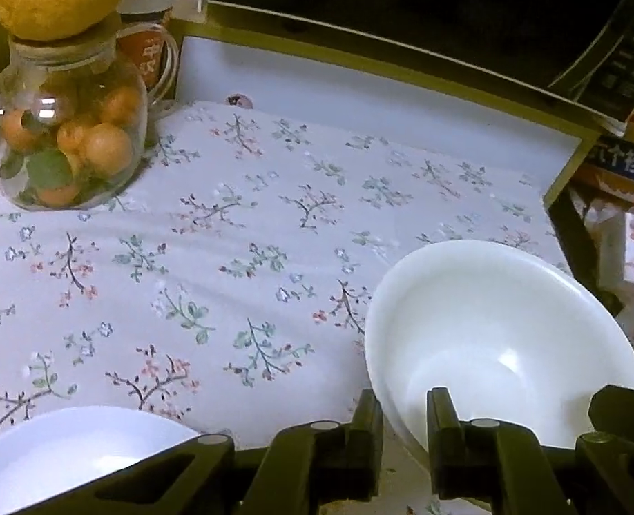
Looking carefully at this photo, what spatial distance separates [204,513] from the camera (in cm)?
7.5

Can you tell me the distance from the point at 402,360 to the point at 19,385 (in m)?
0.221

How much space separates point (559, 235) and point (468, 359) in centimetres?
63.8

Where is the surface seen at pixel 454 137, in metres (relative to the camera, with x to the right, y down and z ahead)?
(0.146, -0.133, 0.534)

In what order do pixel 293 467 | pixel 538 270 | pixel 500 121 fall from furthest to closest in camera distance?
pixel 500 121, pixel 538 270, pixel 293 467

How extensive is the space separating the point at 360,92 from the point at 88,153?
0.277 m

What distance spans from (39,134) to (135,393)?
0.640 ft

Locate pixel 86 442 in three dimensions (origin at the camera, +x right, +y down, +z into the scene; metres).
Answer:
(-0.111, 0.084, 0.213)

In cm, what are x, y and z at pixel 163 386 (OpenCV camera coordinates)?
(-9.1, 7.2, 28.1)

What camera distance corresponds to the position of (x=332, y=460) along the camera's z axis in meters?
0.098

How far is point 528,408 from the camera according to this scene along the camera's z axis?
0.609ft

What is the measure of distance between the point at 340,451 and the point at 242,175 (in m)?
0.344

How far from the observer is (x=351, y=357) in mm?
327

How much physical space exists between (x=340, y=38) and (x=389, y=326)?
388mm

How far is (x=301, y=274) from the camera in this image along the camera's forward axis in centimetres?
36.4

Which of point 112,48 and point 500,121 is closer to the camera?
point 112,48

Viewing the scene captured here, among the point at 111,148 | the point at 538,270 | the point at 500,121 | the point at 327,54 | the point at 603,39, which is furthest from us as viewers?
the point at 500,121

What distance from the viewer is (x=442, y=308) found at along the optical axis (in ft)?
0.624

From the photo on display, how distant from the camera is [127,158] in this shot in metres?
0.358

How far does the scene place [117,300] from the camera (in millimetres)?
309

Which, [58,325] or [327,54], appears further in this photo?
[327,54]

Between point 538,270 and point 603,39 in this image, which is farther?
point 603,39

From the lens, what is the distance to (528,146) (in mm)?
543
